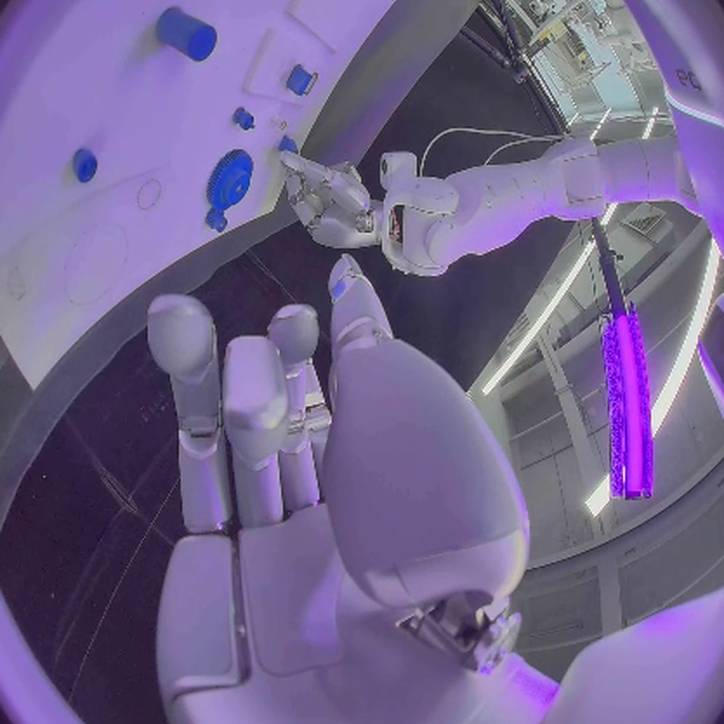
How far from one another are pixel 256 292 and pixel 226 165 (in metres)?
0.692

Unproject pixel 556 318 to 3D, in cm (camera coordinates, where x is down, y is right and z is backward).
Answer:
(-44.2, 249.0, -236.9)

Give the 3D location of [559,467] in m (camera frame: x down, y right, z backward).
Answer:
(0.959, 2.230, -1.978)

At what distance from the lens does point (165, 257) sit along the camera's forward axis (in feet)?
0.611

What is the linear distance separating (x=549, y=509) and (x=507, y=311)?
6.705 ft

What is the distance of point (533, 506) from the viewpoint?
2000mm

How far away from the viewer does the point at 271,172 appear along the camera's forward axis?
27.9cm

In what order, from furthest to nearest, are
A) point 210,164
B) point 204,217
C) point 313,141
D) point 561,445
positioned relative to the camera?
point 561,445 → point 313,141 → point 204,217 → point 210,164

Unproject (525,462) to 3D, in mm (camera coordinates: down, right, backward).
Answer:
(966, 1951, -2303)

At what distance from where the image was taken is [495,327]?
119.2 cm

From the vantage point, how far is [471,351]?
124.4 cm

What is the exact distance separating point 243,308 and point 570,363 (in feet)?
10.691

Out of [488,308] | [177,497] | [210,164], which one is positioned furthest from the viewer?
[488,308]

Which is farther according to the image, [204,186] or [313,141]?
[313,141]

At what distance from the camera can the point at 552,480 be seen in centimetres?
198.2

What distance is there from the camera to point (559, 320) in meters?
2.351

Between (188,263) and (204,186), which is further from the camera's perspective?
(188,263)

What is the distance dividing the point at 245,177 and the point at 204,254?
111 mm

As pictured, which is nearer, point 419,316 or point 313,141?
point 313,141

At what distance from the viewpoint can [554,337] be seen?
2367 millimetres

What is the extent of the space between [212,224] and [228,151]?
7.0 cm

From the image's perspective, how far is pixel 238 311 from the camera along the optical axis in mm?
760

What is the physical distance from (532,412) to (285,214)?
305.3cm
